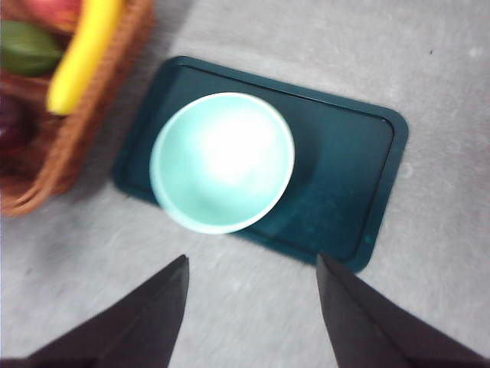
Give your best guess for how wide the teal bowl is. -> 4.8in
